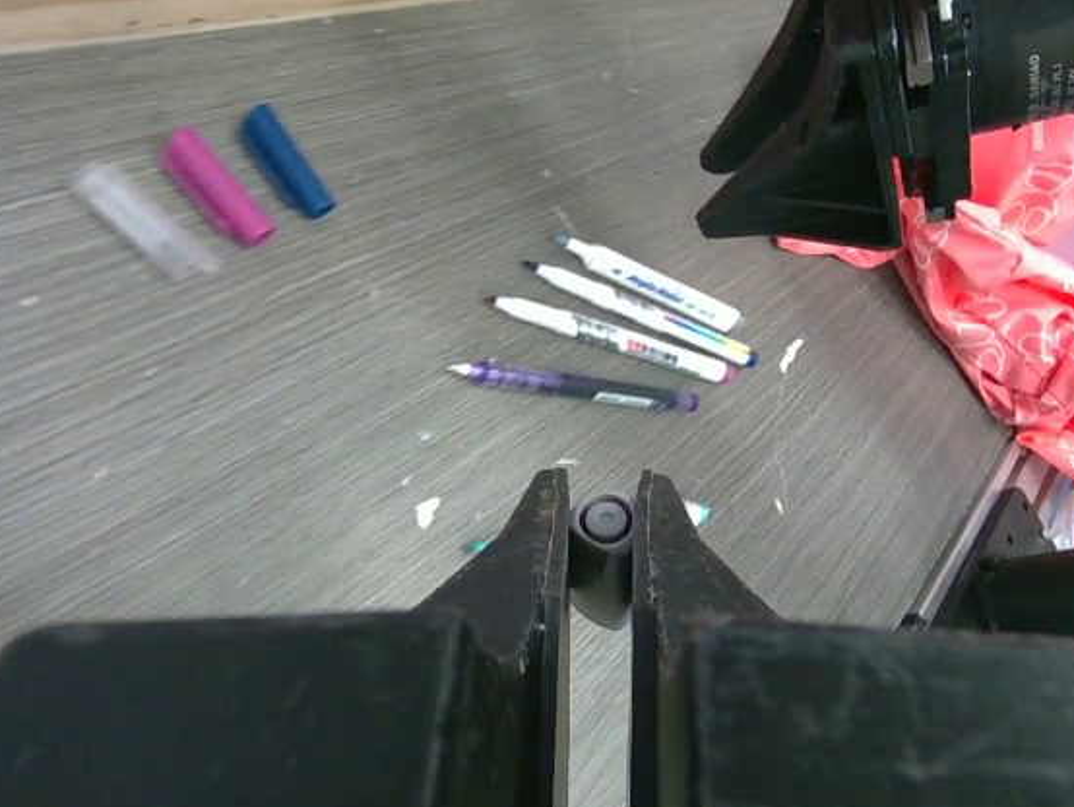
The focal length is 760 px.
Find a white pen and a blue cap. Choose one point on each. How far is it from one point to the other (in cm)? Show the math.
White pen: pixel (574, 324), depth ≈ 32.1 cm
Blue cap: pixel (264, 138), depth ≈ 26.2 cm
Gap across the image ≈ 12.0 cm
Depth gap = 32.1 − 26.2 = 5.9 cm
Straight-line distance = √(gap across the image² + depth gap²) = √(12.0² + 5.9²) = 13.4 cm
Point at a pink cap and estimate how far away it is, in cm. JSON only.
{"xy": [187, 160], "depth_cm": 24.3}
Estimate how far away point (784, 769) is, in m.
0.039
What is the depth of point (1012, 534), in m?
0.491
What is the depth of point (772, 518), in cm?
37.0
